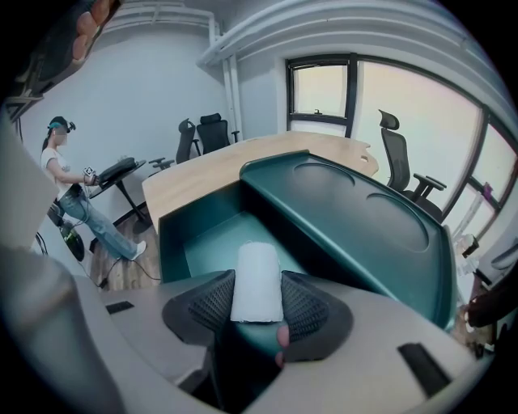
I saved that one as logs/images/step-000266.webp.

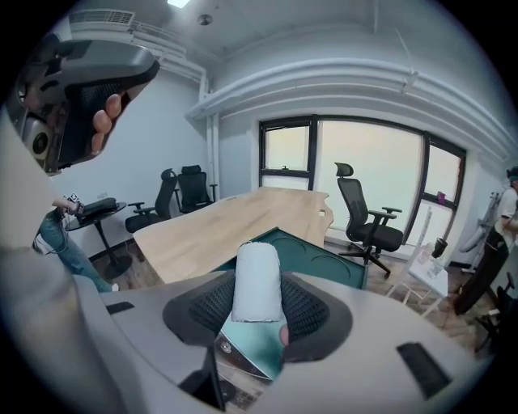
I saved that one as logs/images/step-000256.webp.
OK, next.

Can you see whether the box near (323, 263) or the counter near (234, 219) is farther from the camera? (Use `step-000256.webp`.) The counter lies farther out.
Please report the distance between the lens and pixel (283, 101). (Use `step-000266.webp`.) 1.36 m or so.
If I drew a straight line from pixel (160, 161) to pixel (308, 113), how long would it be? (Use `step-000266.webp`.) approx 2.10 m
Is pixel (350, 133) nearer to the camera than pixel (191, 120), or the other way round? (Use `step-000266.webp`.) Pixel (350, 133) is nearer the lens.
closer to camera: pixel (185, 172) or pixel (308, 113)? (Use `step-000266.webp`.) The nearer one is pixel (185, 172).
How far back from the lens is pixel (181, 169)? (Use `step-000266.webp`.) 0.43 m or so.
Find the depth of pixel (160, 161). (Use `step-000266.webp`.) About 1.28 m from the camera.
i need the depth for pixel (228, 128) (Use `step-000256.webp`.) It's about 1.88 m away.
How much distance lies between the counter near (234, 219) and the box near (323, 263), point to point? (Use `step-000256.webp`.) roughly 0.44 m
